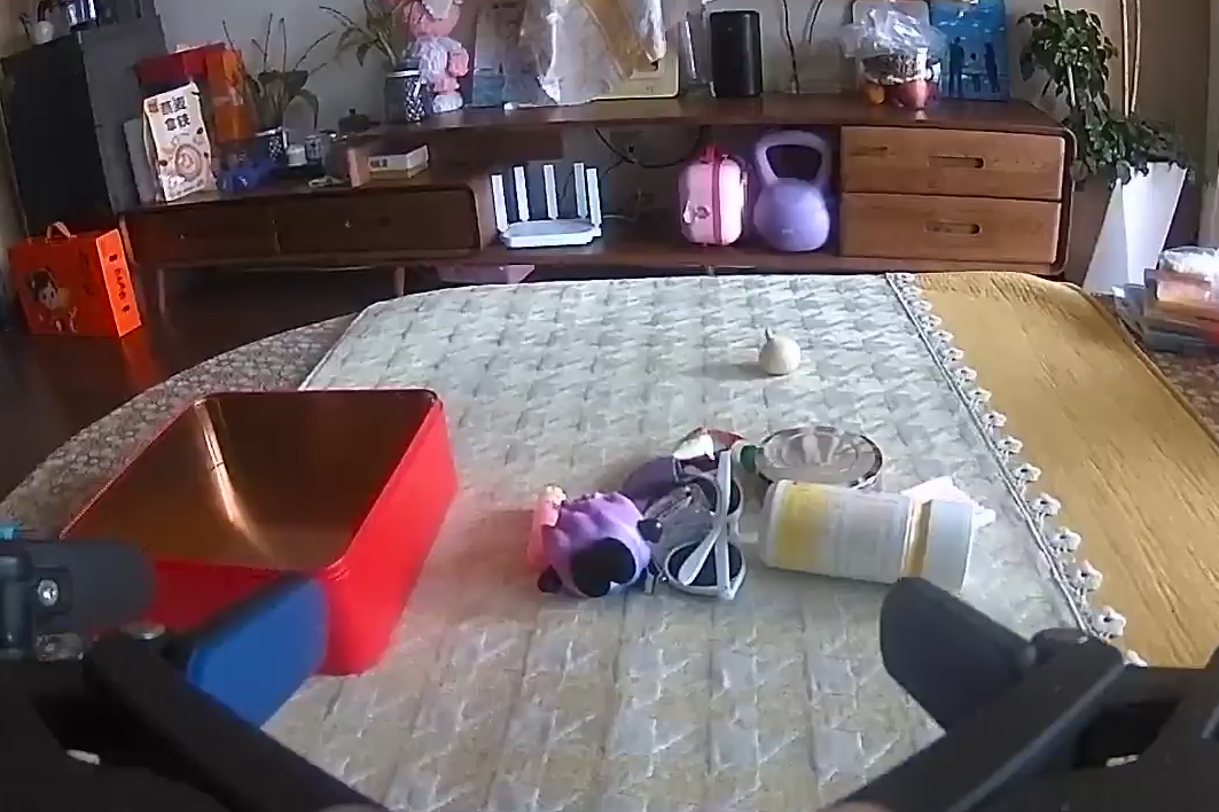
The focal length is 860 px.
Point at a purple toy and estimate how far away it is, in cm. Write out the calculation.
Position in the image: (591, 544)
Endpoints: (531, 543), (649, 546)
Apparent span = √((649 − 531)² + (546 − 543)²) = 118 px
True span ≈ 6.1 cm
Distance from the camera = focal length × true span ÷ apparent span = 860 × 6.1 ÷ 118 = 44.5 cm
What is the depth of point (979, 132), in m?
1.634
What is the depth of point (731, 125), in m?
1.926
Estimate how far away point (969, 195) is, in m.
1.698
